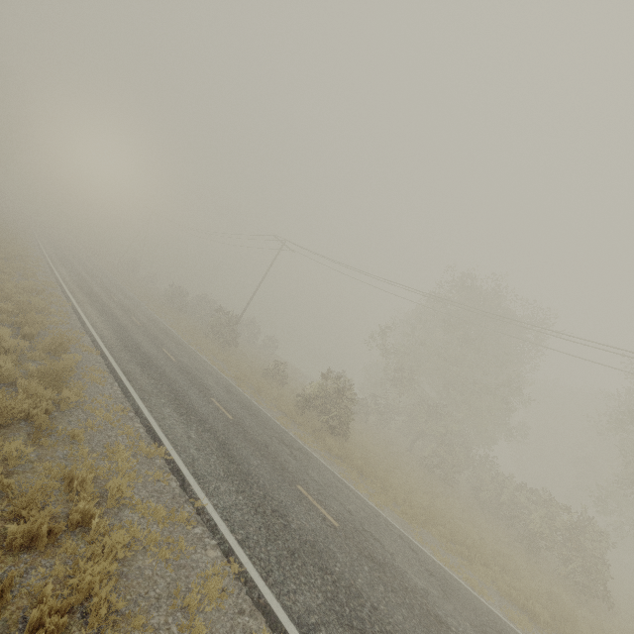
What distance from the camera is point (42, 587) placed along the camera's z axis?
13.8 ft

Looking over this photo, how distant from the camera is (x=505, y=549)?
14.4 meters

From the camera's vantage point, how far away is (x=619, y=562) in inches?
1017

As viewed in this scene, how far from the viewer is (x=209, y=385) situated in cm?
1565

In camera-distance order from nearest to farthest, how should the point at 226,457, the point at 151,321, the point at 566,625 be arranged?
the point at 226,457
the point at 566,625
the point at 151,321

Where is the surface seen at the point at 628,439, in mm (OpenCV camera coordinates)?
(18689, 7339, 19016)

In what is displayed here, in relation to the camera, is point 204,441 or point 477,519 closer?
point 204,441

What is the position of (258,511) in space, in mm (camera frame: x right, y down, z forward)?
(-1466, 4843, 7887)

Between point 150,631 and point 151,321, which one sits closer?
point 150,631

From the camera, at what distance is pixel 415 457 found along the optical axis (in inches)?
988

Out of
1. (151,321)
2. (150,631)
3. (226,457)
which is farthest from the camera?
(151,321)

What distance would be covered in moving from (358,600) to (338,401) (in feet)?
38.6

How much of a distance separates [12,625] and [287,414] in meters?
15.2

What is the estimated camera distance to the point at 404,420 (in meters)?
29.6

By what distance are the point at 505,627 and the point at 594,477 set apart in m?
27.9

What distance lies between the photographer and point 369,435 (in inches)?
964

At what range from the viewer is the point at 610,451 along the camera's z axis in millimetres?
28703

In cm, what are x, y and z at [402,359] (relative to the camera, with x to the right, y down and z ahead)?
(709, 348, 2623)

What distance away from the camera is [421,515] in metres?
14.2

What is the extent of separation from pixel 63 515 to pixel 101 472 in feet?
4.37

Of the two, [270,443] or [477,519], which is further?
[477,519]
